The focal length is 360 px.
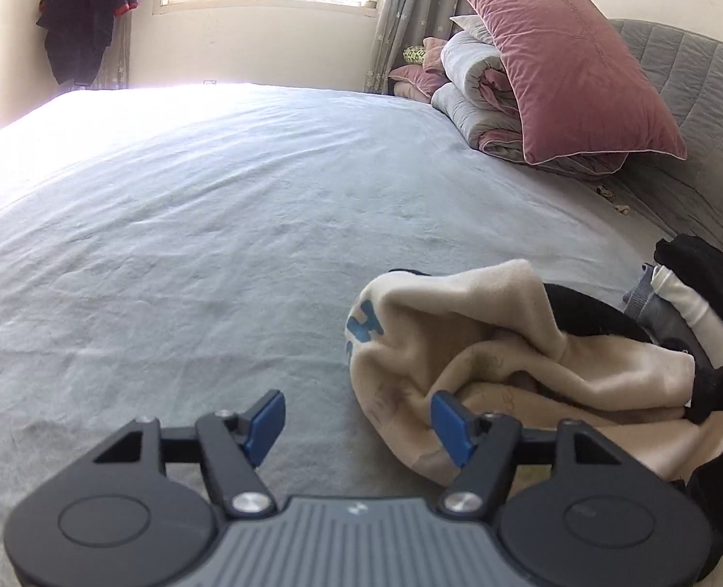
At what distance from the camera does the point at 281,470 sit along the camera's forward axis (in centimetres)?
17.2

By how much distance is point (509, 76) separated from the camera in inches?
26.70

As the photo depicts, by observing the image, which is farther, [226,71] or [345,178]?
[226,71]

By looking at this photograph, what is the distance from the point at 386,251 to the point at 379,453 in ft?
0.711

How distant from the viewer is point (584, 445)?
7.7cm

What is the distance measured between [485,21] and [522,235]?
70.2cm

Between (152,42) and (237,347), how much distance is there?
2521 millimetres

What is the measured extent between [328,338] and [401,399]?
85 millimetres

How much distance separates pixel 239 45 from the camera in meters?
1.798

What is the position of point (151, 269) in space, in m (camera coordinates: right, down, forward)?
(-0.183, -0.023, 0.278)

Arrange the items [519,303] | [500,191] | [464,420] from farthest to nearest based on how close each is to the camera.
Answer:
[500,191]
[519,303]
[464,420]

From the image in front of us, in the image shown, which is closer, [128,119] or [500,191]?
[500,191]

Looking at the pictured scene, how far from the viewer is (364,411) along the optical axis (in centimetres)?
19.6

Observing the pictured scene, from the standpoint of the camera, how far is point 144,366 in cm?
20.4

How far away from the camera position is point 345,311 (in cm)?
28.0

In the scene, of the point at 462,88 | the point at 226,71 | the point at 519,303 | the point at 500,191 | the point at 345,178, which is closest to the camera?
the point at 519,303

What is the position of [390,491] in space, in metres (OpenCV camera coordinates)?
(0.016, 0.106, 0.173)

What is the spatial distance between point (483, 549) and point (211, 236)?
34.4cm

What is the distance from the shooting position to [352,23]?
1.818 metres

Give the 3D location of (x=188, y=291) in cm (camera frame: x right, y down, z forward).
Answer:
(-13.7, -0.2, 26.4)

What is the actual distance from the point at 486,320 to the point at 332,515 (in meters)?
0.139

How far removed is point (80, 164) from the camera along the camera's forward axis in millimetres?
440

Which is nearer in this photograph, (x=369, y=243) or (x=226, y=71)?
(x=369, y=243)
